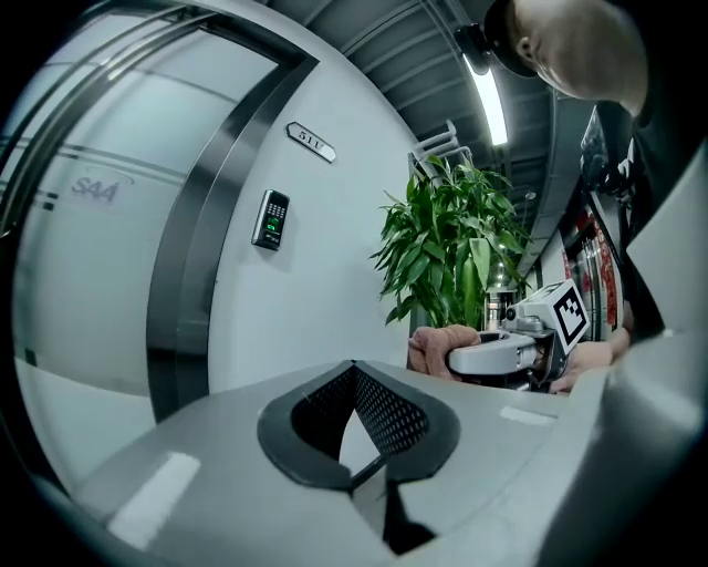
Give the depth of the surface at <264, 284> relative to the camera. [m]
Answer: The camera is 0.465 metres from the surface at <264, 284>.
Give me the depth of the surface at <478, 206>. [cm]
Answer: It's 49.5 centimetres away.
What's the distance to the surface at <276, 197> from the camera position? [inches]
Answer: It's 18.4 inches away.
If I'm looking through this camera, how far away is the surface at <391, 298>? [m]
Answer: Around 0.921 metres.
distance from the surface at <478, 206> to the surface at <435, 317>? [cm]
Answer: approx 45.2 centimetres
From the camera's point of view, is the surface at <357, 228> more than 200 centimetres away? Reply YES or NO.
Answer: NO
